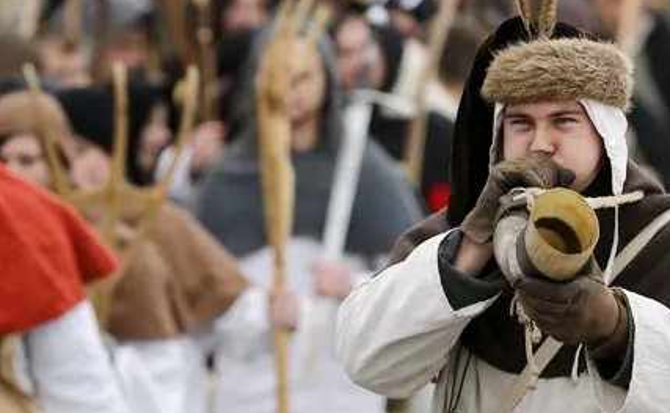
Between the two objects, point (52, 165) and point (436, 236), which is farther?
point (52, 165)

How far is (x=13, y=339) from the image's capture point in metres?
12.5

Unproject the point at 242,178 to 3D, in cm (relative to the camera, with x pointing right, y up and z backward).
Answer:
(-25, 8, -1638)

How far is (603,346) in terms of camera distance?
8896mm

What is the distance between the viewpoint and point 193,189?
18486 millimetres

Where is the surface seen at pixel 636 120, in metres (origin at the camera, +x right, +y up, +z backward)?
(0.99, 0.28, -19.59)

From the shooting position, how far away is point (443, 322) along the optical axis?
9.10 metres

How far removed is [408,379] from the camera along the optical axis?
9.53 m

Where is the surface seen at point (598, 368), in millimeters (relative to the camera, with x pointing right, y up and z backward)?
(399, -245, -9021)

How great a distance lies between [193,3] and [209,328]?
5257mm

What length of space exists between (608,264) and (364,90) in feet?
28.7

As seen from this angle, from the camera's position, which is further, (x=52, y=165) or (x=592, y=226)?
(x=52, y=165)

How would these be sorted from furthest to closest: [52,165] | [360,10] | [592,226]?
[360,10], [52,165], [592,226]

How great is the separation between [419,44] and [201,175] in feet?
9.56

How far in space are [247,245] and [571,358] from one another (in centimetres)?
686

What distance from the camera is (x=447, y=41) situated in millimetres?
20157

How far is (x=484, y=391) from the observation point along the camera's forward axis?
9647 mm

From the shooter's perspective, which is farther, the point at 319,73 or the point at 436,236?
the point at 319,73

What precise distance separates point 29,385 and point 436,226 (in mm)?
2966

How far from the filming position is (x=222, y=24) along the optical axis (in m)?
22.8

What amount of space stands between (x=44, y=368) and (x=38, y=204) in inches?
16.8

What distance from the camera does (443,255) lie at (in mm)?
9038

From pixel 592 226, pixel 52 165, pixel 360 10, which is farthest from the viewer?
pixel 360 10
